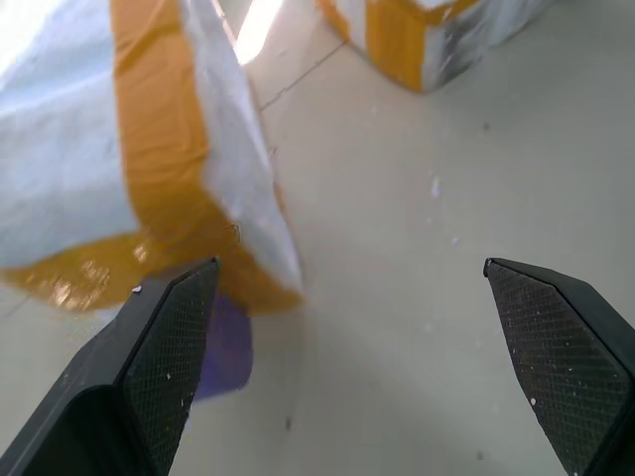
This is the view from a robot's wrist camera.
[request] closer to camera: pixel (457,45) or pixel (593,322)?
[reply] Pixel (593,322)
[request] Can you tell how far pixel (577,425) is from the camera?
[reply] 6.8 cm
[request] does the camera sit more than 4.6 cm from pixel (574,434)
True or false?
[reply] True
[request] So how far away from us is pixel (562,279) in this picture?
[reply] 7.9 cm
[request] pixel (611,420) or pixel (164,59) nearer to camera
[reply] Pixel (611,420)
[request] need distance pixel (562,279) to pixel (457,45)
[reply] 28.6 cm
